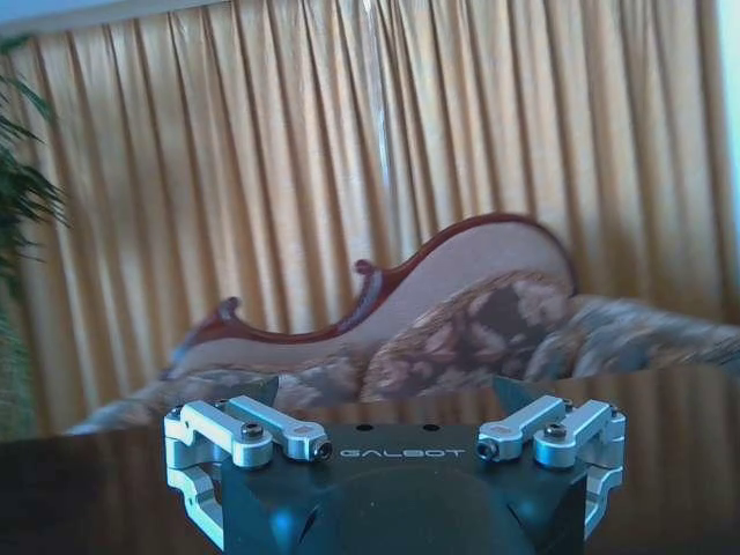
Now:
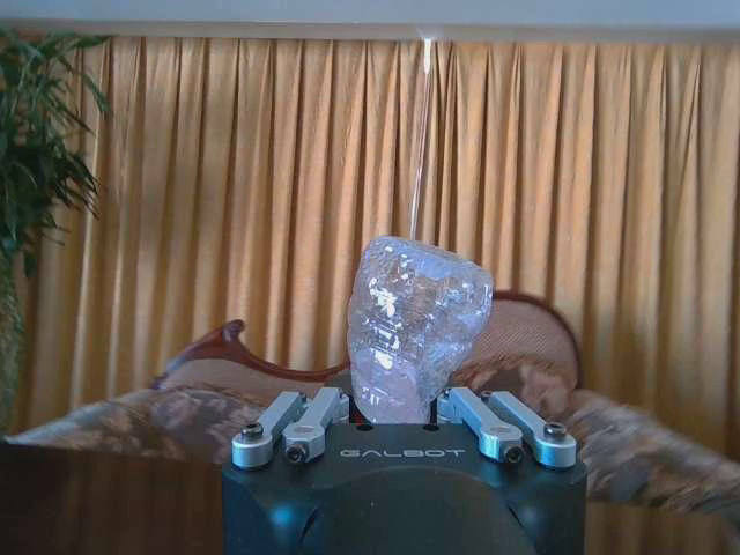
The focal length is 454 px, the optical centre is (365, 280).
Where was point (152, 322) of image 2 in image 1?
[149, 319]
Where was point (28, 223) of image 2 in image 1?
[1, 246]
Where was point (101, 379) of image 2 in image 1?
[113, 385]
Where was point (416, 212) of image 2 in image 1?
[386, 156]
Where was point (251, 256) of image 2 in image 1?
[232, 234]
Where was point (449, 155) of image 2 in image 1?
[407, 91]
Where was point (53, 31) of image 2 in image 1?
out of view
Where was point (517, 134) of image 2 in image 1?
[472, 56]
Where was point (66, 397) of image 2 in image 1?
[82, 403]
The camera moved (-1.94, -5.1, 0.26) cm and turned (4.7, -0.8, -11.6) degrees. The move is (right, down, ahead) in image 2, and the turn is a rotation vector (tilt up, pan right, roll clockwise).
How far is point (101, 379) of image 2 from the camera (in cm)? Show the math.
Match in image 1: (113, 385)
Lens distortion: small
Without the rotation = (113, 385) rotated by (-4.7, 0.8, 11.6) degrees = (97, 370)
Shift in y = 370 − 379 = -9 px, too small to triangulate
Depth by eye ≈ 244.0 cm
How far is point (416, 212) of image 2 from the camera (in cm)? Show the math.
Match in image 1: (386, 156)
Lens distortion: small
Without the rotation = (386, 156) rotated by (-4.7, 0.8, 11.6) degrees = (412, 202)
Shift in y = 202 − 212 = -10 px
Pixels from centre = 202 − 280 = -78 px
Depth = (focal length × move down − pixels from centre × move ahead) ÷ shift = (454 × (-5.1) − (-78) × 0.26) ÷ (-10) = (-2315.4 − (-20.28)) ÷ (-10) = -2295.12 ÷ (-10) = 229.5 cm
